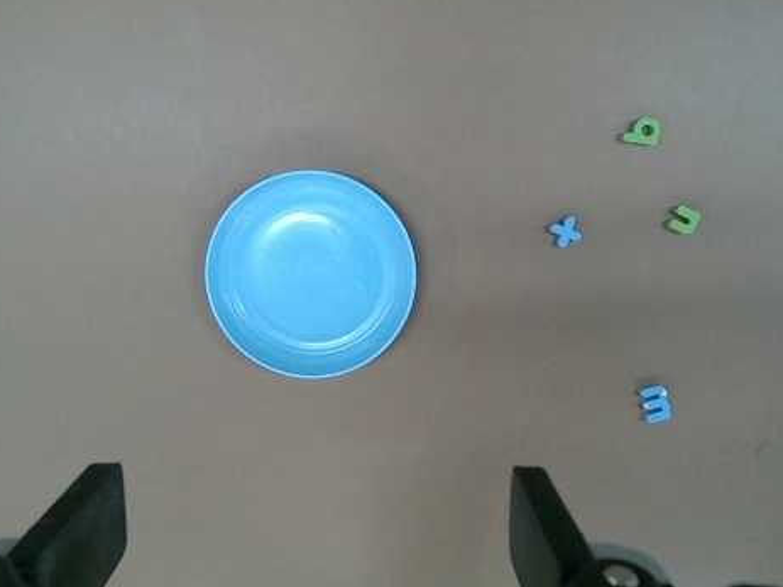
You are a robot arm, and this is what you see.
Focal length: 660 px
- the sky blue plate width across: 0.198 metres.
- the sky blue plate depth estimate: 0.636 metres.
